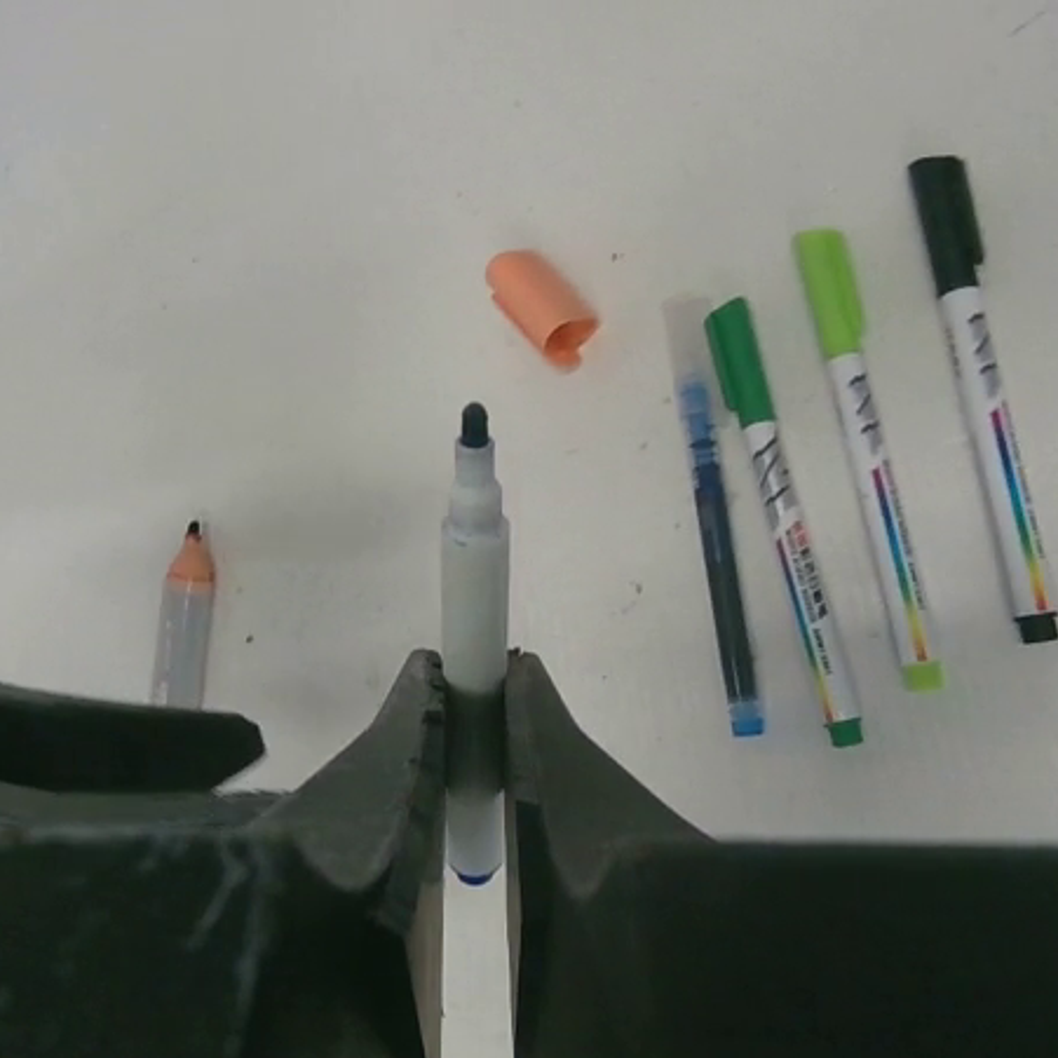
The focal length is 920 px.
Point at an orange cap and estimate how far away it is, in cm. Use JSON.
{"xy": [540, 303], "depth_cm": 30.7}
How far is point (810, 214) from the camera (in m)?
0.28
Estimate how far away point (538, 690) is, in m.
0.12
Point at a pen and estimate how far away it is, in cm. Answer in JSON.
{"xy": [941, 188], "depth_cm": 25.5}
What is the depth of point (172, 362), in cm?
42.6
